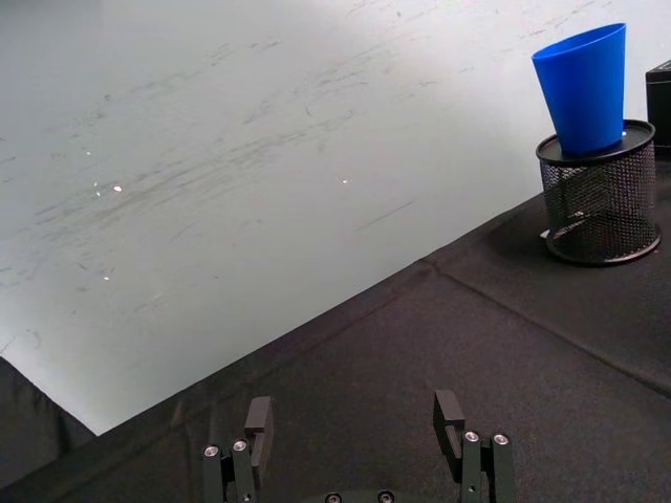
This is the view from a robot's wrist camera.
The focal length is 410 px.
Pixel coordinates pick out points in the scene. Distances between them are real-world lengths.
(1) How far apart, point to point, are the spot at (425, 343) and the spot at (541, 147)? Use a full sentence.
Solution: A string stretched from the spot at (425, 343) to the spot at (541, 147) would measure 20.7 cm.
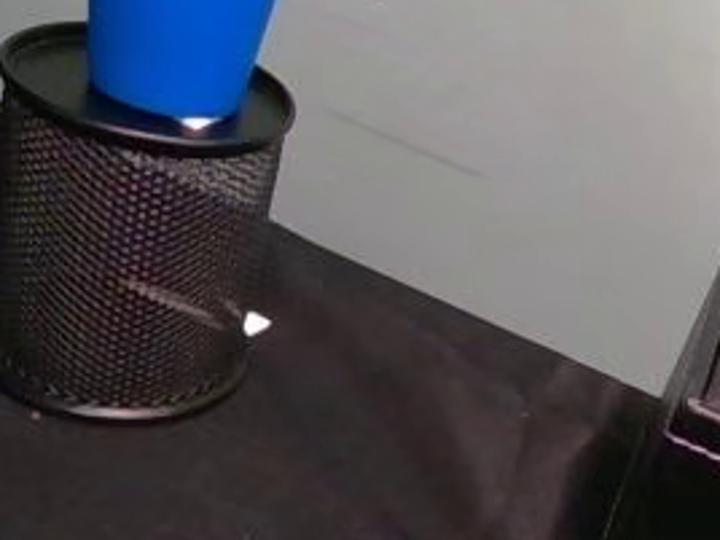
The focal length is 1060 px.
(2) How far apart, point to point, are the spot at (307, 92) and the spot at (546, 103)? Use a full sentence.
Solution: A string stretched from the spot at (307, 92) to the spot at (546, 103) would measure 17.4 cm.
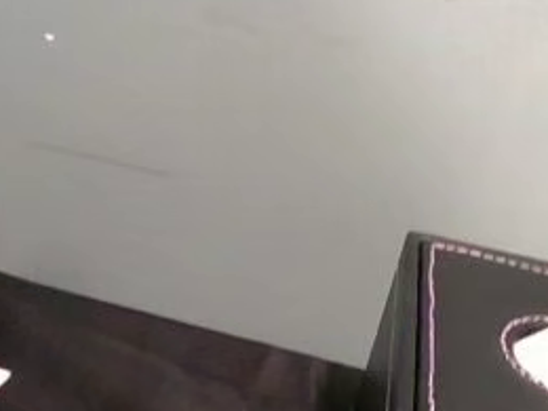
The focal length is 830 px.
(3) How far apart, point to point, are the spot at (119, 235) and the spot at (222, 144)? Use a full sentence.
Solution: A string stretched from the spot at (119, 235) to the spot at (222, 144) would measure 12.6 cm.
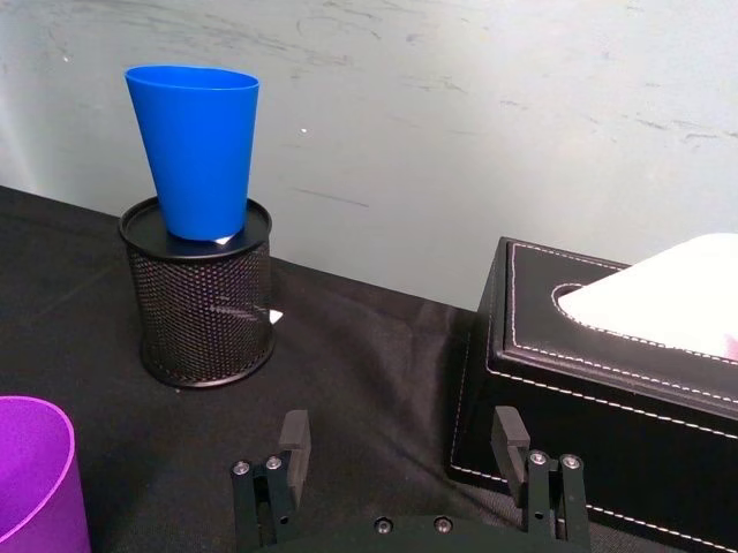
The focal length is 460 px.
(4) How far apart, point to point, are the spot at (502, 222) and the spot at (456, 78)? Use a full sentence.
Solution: A string stretched from the spot at (502, 222) to the spot at (456, 78) would measure 19.5 cm.
